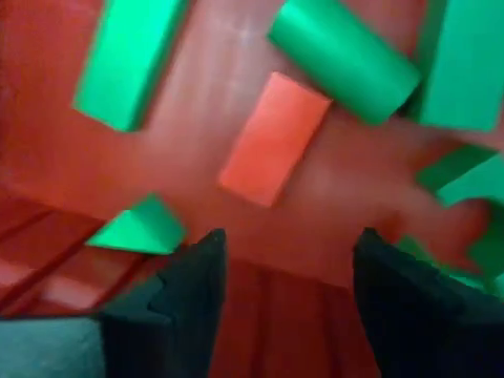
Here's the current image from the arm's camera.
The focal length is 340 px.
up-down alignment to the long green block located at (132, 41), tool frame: Up by 6.4 centimetres.
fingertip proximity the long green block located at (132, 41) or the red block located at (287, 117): The red block.
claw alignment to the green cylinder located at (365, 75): Right by 3.2 centimetres and up by 5.0 centimetres.
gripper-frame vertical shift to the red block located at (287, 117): Up by 3.1 centimetres.
